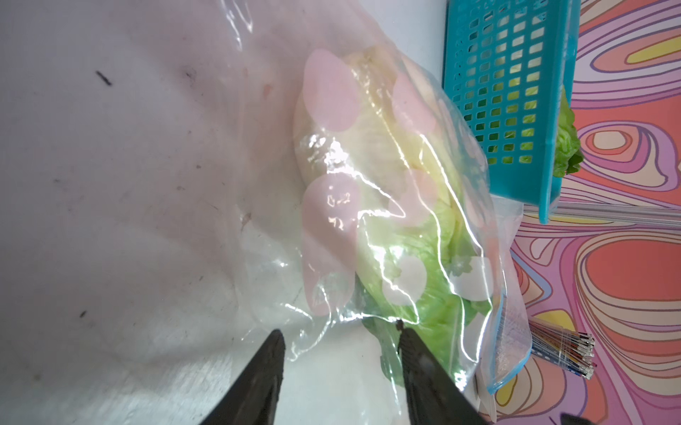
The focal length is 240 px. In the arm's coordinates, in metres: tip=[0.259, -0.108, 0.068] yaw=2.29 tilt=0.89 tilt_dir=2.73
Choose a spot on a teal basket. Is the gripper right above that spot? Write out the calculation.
Teal basket: pixel (511, 41)
Spot straight below the gripper: (266, 296)
Error right in the image ≈ 0.203 m
Error up in the image ≈ 0.171 m
Image right, in the arm's axes = (cos(yaw), sin(yaw)) = (cos(2.29), sin(2.29)) = (-0.659, 0.752)
Image up, in the arm's axes = (-sin(yaw), cos(yaw)) = (-0.752, -0.659)
Move = error right × image right + error up × image up = 0.203 × (-0.659, 0.752) + 0.171 × (-0.752, -0.659) = (-0.262, 0.040) m
Target = tip + move = (0.259, -0.108) + (-0.262, 0.040) = (-0.003, -0.068) m
Length of the move = √((-0.262)² + 0.040²) = 0.265 m
Lined up (within 0.02 m)? 0.265 ≥ 0.02, so no
